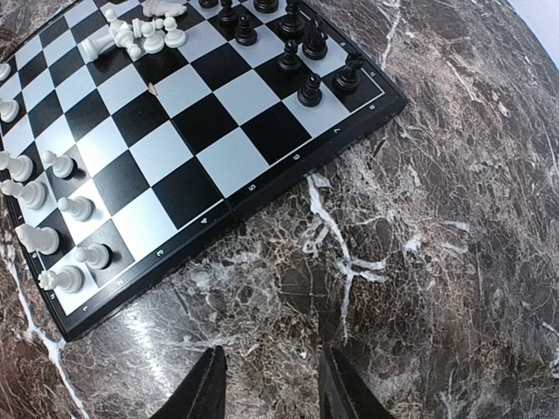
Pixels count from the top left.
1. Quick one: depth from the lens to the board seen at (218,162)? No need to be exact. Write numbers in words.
seventeen centimetres
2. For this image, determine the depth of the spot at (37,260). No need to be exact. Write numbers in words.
sixteen centimetres
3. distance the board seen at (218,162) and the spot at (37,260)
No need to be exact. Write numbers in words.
fourteen centimetres
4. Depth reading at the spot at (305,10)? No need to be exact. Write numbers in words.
twenty centimetres
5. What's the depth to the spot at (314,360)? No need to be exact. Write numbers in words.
seventeen centimetres
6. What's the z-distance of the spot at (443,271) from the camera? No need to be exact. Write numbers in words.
eighteen centimetres
